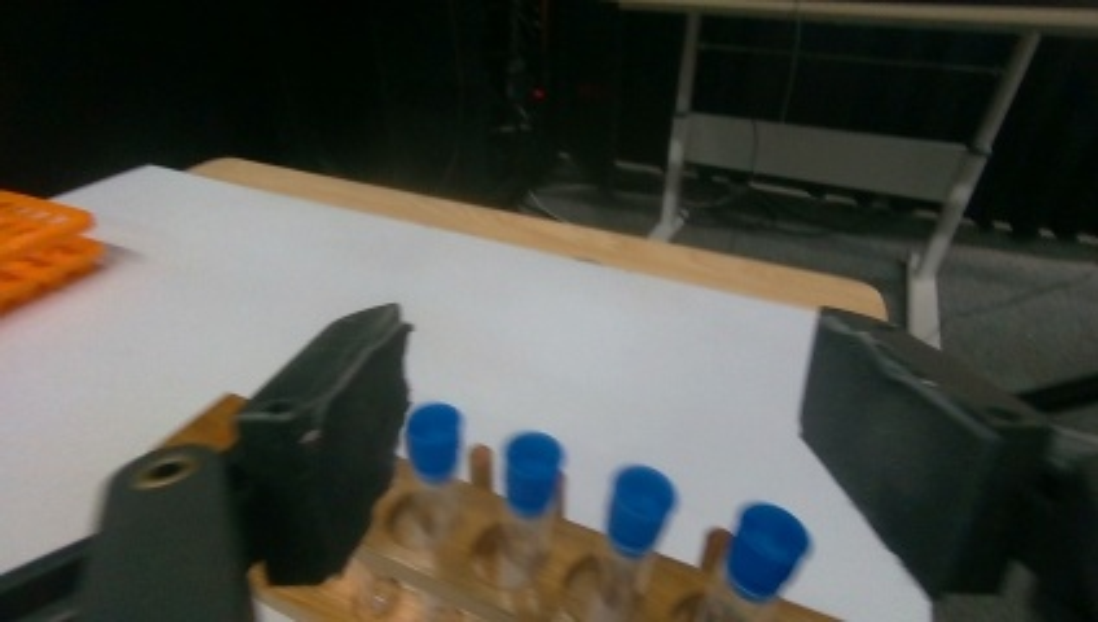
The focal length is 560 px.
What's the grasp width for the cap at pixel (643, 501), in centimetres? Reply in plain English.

Width-wise, the cap at pixel (643, 501) comes in at 1.2 centimetres.

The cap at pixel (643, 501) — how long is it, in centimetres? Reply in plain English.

The longest measurement of the cap at pixel (643, 501) is around 2.2 centimetres.

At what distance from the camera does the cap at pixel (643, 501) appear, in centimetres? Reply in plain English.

The distance between the lens and the cap at pixel (643, 501) is 13.5 centimetres.

